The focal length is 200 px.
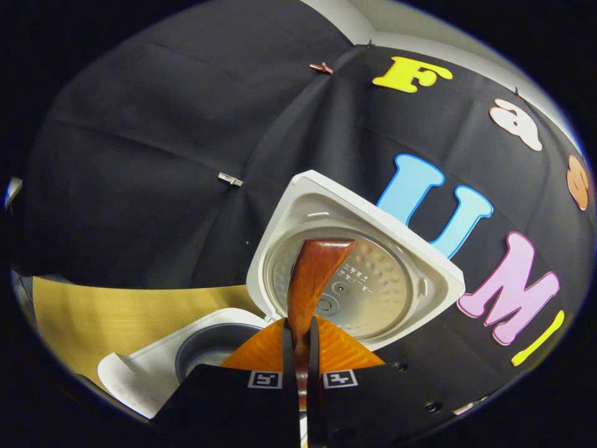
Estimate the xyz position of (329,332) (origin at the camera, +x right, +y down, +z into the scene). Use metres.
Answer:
(0.019, 0.076, 0.105)

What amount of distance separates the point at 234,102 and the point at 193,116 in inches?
6.90

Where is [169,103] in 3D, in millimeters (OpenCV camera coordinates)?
(-489, -523, 491)

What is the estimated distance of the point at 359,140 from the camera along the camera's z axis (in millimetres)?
560

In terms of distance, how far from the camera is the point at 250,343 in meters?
0.092

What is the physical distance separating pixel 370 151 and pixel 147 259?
1093 mm

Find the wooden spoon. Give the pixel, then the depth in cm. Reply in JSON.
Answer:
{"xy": [310, 279], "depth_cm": 10.3}

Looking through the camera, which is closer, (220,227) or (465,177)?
(465,177)

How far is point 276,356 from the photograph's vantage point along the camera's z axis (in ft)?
0.261

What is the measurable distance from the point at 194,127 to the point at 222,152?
176 mm

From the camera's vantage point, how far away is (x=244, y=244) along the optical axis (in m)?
0.710

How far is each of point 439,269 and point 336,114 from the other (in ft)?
2.077

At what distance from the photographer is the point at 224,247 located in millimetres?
744

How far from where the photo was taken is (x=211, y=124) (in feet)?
2.091

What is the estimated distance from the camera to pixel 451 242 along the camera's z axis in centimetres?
42.9

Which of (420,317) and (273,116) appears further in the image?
(273,116)

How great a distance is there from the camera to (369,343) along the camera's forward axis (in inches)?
7.90

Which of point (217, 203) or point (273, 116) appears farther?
point (217, 203)
